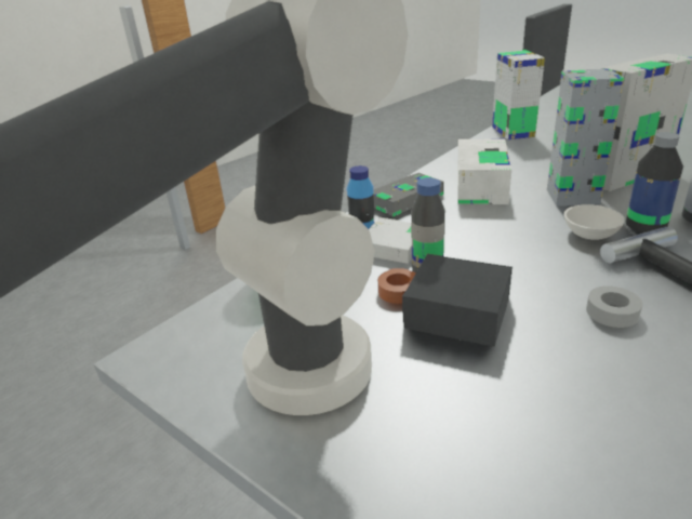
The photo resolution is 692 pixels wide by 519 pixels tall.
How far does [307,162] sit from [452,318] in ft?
0.883

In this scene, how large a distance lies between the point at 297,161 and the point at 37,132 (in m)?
0.203

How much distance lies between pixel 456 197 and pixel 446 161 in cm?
18.0

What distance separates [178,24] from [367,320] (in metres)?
2.320

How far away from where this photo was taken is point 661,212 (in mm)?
792

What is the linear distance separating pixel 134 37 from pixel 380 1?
2.213 meters

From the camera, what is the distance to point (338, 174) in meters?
0.476

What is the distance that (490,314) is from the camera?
594 millimetres

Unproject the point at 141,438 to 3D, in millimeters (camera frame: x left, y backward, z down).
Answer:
(656, -1733, 573)

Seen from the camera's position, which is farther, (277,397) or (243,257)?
(277,397)

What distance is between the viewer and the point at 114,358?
64.2 cm

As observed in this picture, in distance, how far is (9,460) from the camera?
5.555ft

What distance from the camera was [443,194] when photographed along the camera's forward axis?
97.9 cm

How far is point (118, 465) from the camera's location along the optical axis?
1647 mm

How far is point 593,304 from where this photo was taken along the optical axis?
0.640 meters

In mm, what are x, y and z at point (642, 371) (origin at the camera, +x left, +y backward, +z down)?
(-310, -566, 117)

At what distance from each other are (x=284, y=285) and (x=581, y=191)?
63.5 centimetres

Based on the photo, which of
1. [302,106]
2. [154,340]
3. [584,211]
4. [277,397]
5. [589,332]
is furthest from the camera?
[584,211]

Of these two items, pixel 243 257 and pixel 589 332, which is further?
pixel 589 332

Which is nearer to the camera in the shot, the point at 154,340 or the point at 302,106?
the point at 302,106

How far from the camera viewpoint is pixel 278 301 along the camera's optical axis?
1.556 feet

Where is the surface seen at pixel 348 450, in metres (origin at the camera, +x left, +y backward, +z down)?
(-0.003, -0.504, 0.177)

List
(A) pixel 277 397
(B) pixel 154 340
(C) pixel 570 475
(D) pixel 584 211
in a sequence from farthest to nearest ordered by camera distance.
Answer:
(D) pixel 584 211, (B) pixel 154 340, (A) pixel 277 397, (C) pixel 570 475
